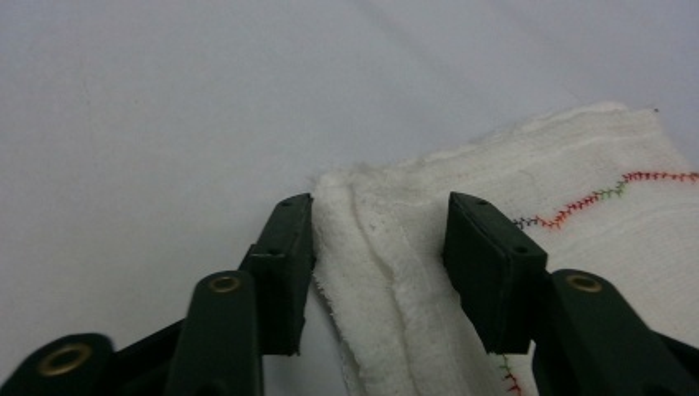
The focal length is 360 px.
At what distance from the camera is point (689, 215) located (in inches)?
4.31

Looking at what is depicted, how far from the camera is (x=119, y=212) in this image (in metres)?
0.11

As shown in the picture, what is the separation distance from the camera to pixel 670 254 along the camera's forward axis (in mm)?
100

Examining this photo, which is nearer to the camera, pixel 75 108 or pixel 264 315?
pixel 264 315

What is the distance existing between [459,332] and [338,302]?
0.095 ft

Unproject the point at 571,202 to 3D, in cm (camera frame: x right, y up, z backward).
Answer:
(6.4, -0.1, -10.2)

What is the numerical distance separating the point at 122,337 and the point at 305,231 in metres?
0.06

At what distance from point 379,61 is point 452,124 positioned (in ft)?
0.14

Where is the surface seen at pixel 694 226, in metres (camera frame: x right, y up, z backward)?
(0.104, -0.009, -0.107)

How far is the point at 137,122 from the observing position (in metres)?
0.13

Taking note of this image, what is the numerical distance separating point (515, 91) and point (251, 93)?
0.11 metres

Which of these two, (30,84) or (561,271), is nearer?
(561,271)

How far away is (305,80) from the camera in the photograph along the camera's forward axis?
0.15 metres

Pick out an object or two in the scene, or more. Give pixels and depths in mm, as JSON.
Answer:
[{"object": "cloth", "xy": [591, 248], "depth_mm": 98}]

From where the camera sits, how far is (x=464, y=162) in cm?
11.4

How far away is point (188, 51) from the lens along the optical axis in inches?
5.80

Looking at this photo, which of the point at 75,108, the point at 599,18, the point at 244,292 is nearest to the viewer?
the point at 244,292

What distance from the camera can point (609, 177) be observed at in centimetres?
11.2
